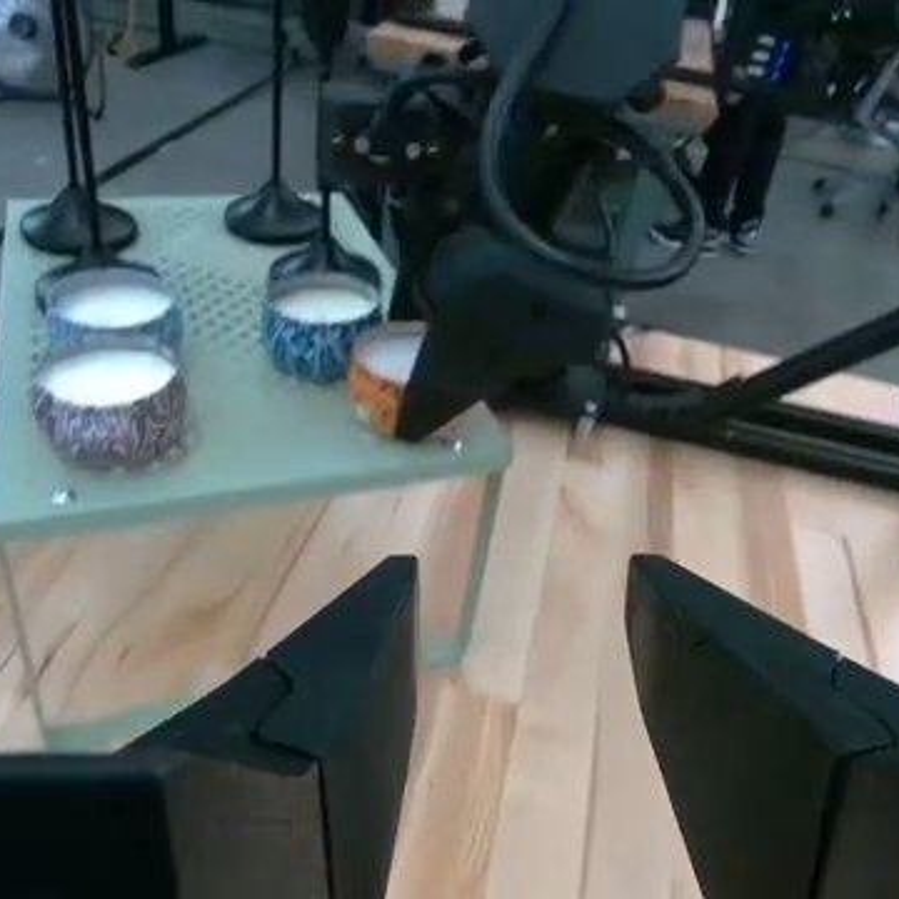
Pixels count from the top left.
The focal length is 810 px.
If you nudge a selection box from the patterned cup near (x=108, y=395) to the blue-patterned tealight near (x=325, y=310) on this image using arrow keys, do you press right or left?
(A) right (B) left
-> A
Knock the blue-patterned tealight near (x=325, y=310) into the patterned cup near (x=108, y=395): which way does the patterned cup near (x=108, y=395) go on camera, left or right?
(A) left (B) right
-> A
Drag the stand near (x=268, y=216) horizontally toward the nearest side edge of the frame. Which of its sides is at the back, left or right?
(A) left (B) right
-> B
